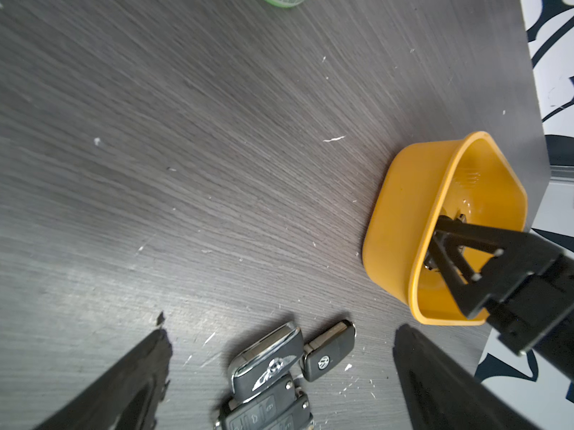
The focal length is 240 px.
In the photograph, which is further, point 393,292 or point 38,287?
point 393,292

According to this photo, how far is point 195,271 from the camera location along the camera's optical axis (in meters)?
0.158

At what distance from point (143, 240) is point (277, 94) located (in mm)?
124

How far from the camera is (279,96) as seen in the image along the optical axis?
0.166 metres

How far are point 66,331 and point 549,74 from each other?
2.445ft

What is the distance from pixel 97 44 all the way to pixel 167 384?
192 millimetres

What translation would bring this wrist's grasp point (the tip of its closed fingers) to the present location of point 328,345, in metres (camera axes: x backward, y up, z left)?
(-0.131, -0.066, -0.041)

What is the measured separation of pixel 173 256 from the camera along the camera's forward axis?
5.86 inches

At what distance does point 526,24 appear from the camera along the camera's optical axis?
0.385 metres

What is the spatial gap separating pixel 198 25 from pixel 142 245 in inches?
4.77

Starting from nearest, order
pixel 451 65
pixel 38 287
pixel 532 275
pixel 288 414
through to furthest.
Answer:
pixel 38 287 → pixel 532 275 → pixel 288 414 → pixel 451 65

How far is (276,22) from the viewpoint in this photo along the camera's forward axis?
0.505 ft

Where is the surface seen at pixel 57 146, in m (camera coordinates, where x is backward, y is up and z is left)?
(-0.109, 0.030, 0.108)

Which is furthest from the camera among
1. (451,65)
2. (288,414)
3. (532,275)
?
(451,65)

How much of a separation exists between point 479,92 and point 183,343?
437 mm

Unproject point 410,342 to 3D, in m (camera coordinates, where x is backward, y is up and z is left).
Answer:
(-0.093, -0.045, -0.046)

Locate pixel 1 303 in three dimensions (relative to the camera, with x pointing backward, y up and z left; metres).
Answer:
(-0.110, -0.039, 0.134)

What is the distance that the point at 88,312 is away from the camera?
0.425ft

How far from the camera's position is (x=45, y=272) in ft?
0.381

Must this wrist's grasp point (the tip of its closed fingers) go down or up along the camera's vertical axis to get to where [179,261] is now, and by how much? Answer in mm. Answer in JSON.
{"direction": "up", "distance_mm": 20}

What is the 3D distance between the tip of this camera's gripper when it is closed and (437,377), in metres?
0.053

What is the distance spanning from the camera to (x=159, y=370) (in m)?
0.090

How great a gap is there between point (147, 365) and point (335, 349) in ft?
0.635

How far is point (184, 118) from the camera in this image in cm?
13.6

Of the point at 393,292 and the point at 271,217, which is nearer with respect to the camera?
the point at 271,217

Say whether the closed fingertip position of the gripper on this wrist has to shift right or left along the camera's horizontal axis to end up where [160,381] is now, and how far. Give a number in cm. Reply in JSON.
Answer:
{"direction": "left", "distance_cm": 4.5}
